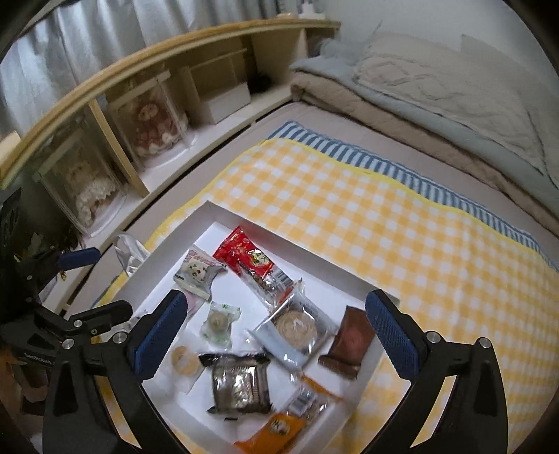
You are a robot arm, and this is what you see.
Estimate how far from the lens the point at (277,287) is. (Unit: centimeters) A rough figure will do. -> The camera sees the point at (277,287) at a depth of 25 cm.
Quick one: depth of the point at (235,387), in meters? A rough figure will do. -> Along the camera's viewing axis, the point at (235,387) is 0.18 m out.
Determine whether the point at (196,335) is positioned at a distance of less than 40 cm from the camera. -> Yes
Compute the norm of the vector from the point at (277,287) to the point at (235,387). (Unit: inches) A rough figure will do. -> Between the point at (277,287) and the point at (235,387), the distance is 5 in.
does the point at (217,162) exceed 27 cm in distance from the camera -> Yes
